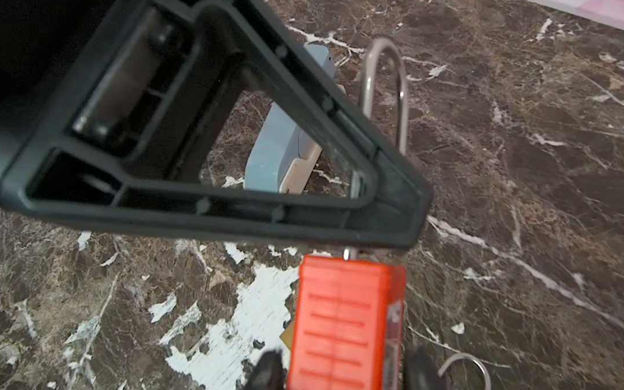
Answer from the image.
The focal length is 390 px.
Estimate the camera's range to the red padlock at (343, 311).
Maybe 8.4 centimetres.
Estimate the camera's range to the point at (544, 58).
Maybe 37.5 centimetres.
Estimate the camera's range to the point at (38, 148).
Maybe 7.5 centimetres.
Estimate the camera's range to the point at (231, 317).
Maybe 31.7 centimetres.
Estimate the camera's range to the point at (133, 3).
Maybe 7.9 centimetres.
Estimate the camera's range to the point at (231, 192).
Maybe 8.2 centimetres.
